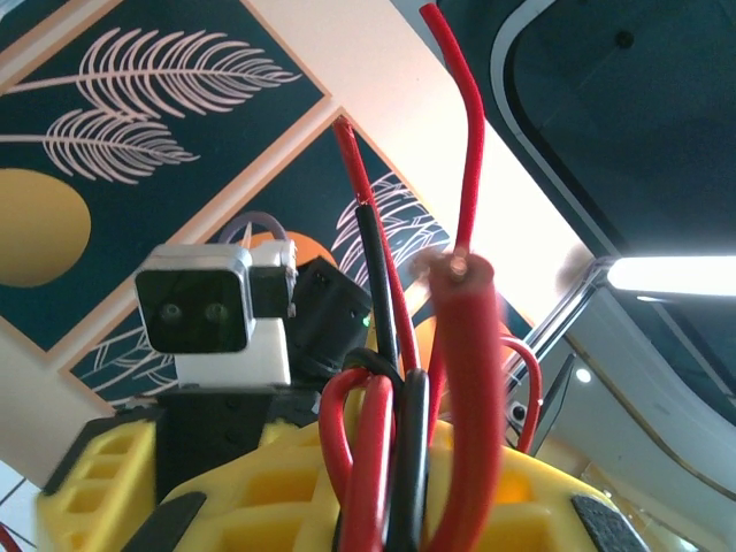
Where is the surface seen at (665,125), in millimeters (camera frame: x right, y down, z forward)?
(1609, -821, 2420)

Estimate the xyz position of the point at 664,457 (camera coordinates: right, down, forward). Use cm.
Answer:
(264.6, 158.3, 399.3)

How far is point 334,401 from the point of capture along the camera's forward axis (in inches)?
3.00

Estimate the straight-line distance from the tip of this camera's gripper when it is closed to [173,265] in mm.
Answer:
120

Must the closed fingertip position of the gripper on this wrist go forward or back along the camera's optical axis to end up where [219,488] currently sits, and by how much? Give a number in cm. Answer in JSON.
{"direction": "back", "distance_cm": 2.8}

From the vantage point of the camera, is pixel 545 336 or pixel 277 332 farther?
pixel 545 336

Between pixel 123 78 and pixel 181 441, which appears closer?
pixel 181 441

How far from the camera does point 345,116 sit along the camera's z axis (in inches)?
31.07

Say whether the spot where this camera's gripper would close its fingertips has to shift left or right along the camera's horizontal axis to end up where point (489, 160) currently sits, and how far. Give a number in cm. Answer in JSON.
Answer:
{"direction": "right", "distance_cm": 22.9}

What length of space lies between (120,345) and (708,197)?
9.635ft

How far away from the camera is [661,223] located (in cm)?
276.9

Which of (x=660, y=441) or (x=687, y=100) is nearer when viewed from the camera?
(x=687, y=100)

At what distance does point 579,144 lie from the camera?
2796 millimetres

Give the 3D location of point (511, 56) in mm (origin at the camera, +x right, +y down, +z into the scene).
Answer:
(689, -1051, 2142)

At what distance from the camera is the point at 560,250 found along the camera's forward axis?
90.1cm

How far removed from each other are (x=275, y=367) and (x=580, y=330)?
157.16 inches

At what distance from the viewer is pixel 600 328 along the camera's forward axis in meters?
3.567

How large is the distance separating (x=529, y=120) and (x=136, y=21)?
2.349m

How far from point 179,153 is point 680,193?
2.804 m

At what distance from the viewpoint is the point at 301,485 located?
0.070m

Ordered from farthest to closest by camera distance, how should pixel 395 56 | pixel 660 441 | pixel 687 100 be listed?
pixel 660 441, pixel 687 100, pixel 395 56

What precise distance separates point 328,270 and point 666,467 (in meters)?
4.956

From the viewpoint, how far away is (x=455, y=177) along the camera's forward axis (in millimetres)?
839

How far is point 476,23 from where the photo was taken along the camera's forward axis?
234.7cm

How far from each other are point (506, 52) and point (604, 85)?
2.636ft

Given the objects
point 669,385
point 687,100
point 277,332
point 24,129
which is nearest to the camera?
point 277,332

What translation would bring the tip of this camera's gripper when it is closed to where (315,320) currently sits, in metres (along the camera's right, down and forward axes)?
(-0.031, -0.010, 0.173)
